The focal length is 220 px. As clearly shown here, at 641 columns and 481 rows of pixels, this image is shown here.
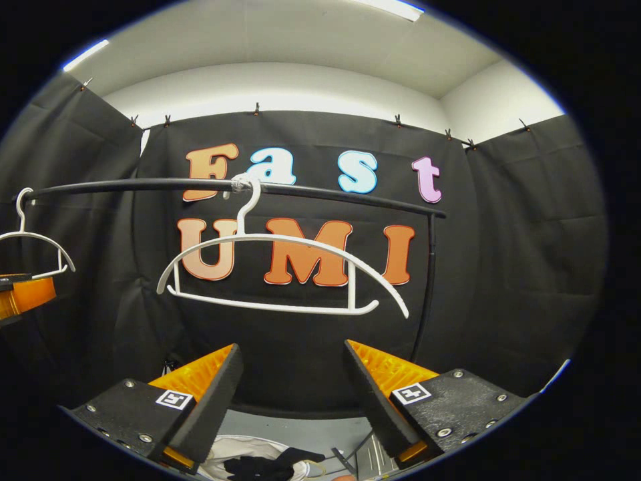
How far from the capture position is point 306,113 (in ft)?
3.46

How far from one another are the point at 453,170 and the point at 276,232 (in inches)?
48.81

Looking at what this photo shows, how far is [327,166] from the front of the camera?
1.04m

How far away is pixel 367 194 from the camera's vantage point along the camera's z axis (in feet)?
3.46

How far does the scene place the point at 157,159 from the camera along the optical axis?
33.31 inches

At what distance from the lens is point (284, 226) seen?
3.109 ft

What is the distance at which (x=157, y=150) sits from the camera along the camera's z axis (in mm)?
842

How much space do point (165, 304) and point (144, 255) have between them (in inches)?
13.26

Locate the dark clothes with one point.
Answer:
(264, 464)

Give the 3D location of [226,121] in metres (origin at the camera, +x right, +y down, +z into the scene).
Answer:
(-0.508, -0.800, 0.962)

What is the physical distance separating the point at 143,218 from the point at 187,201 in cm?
28.8

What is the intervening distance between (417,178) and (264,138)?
2.946 feet

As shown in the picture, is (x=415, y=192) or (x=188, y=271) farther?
(x=415, y=192)

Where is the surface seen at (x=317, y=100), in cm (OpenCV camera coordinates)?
(2.8, -103.9, 110.9)

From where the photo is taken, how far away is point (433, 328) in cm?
105.7

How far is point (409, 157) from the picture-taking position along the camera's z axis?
1121 mm
